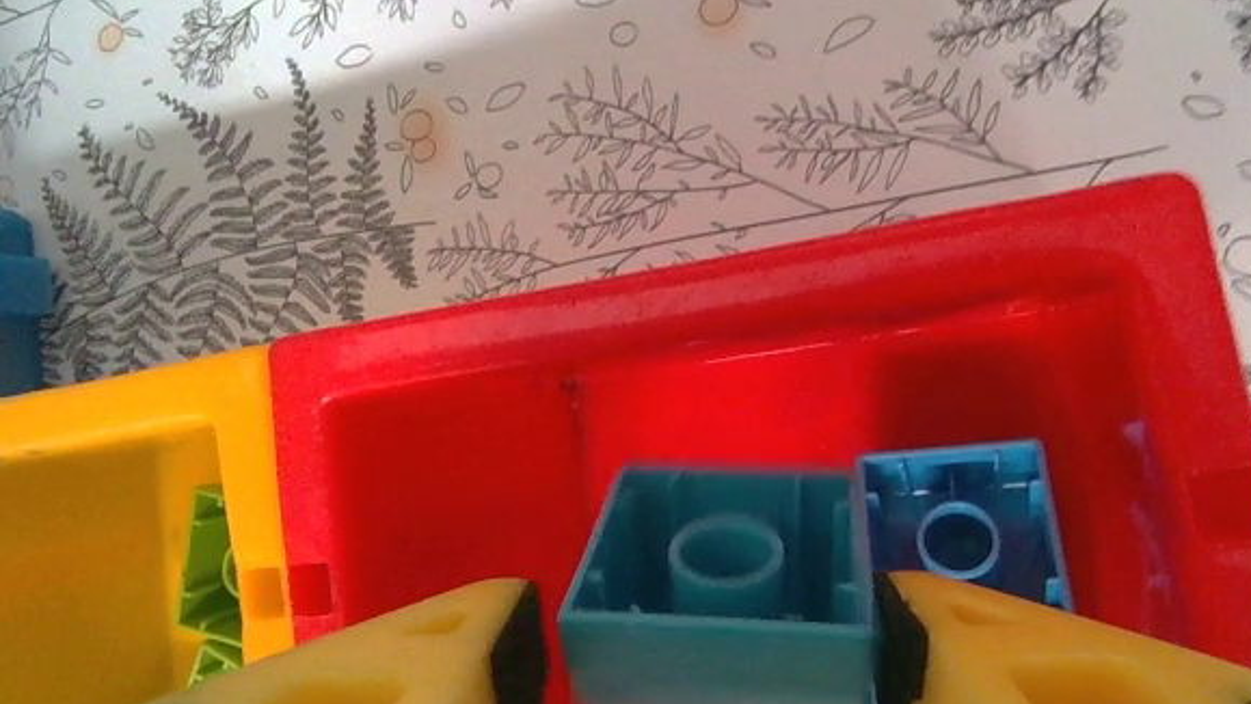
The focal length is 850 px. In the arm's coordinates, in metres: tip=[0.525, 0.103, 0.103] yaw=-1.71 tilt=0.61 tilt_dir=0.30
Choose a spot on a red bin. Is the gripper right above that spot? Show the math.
Red bin: at (435, 426)
Where the gripper would land: (708, 614)
Gap right in the image ≈ -0.052 m
Gap up in the image ≈ 0.020 m
Image right, in the arm's axes = (cos(yaw), sin(yaw)) = (cos(-1.71), sin(-1.71)) = (-0.139, -0.990)
Image up, in the arm's axes = (-sin(yaw), cos(yaw)) = (0.990, -0.139)
Move = gap right × image right + gap up × image up = -0.052 × (-0.139, -0.990) + 0.020 × (0.990, -0.139) = (0.027, 0.049) m
Goal = tip + move = (0.525, 0.103) + (0.027, 0.049) = (0.552, 0.152) m
Distance to move = √(0.027² + 0.049²) = 0.056 m
Lined up (within 0.02 m)? 0.056 ≥ 0.02, so no
